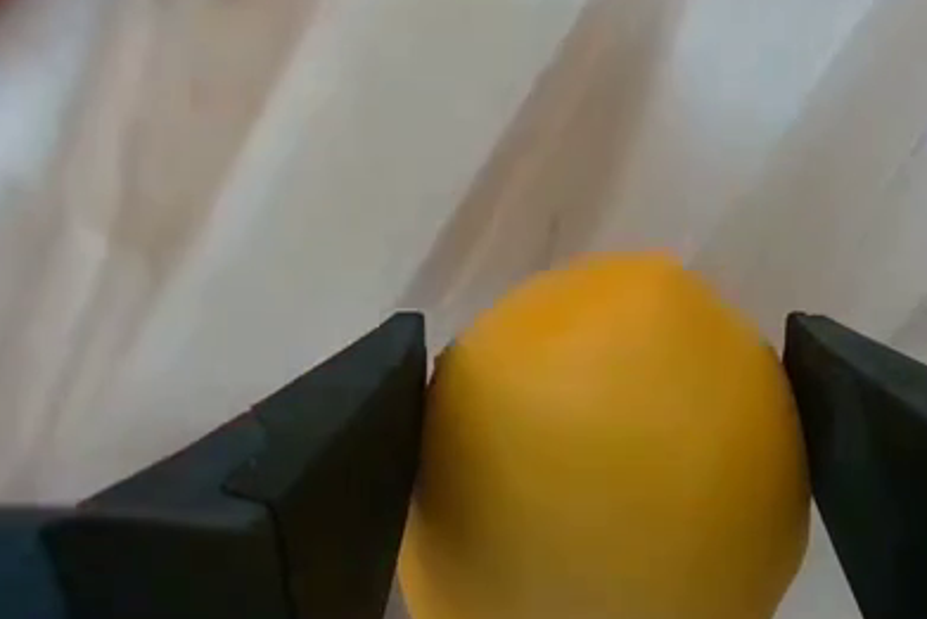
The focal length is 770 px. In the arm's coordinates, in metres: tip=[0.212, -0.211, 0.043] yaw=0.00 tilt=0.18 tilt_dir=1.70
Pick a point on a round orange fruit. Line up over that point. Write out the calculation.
Round orange fruit: at (608, 454)
Spot straight below the gripper: (608, 344)
Offset right in the picture ≈ -0.001 m
Offset up in the picture ≈ -0.004 m
Picture right, in the arm's axes = (cos(yaw), sin(yaw)) = (cos(0.00), sin(0.00)) = (1.000, 0.000)
Picture up, in the arm's axes = (-sin(yaw), cos(yaw)) = (0.000, 1.000)
Move = offset right × picture right + offset up × picture up = -0.001 × (1.000, 0.000) + (-0.004) × (0.000, 1.000) = (-0.001, -0.004) m
New position = tip + move = (0.212, -0.211) + (-0.001, -0.004) = (0.211, -0.215) m
Distance to move = √((-0.001)² + (-0.004)²) = 0.004 m
Lined up already (within 0.02 m)? 0.004 < 0.02, so yes
